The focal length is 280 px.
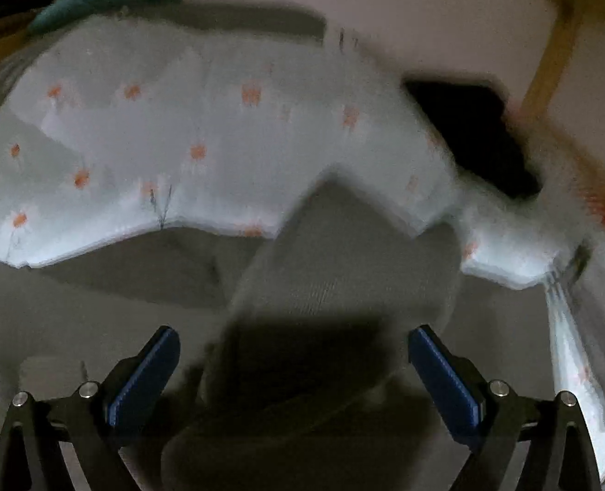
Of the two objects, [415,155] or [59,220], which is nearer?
[59,220]

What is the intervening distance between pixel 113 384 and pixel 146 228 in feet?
0.646

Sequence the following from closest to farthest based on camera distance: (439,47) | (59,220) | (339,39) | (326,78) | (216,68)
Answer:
1. (59,220)
2. (216,68)
3. (326,78)
4. (339,39)
5. (439,47)

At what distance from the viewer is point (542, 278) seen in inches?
13.37

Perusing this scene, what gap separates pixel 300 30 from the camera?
0.580 meters

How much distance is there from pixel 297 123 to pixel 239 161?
9.1 cm

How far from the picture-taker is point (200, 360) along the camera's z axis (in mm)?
167

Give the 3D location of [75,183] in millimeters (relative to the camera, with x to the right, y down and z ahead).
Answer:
(-260, -74, 247)

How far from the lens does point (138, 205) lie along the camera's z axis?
0.257m

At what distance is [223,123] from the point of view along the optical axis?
305mm

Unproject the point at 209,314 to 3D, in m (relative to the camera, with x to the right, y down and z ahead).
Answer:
(-0.066, 0.048, 0.191)

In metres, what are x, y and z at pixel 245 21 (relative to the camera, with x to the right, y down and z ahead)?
(-0.140, -0.558, 0.537)

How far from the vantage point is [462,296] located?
0.833ft

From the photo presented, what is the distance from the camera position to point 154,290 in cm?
19.1

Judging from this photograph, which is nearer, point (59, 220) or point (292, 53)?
point (59, 220)

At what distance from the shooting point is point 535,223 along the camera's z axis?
479mm

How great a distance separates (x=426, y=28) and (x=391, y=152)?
2.853 feet

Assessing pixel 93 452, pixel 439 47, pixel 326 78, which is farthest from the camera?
pixel 439 47

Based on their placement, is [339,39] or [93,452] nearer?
[93,452]

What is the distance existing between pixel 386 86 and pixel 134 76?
0.434 metres

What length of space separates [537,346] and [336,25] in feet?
3.488

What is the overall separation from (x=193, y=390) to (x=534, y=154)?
3.438 ft

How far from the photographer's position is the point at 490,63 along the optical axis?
33.17 inches
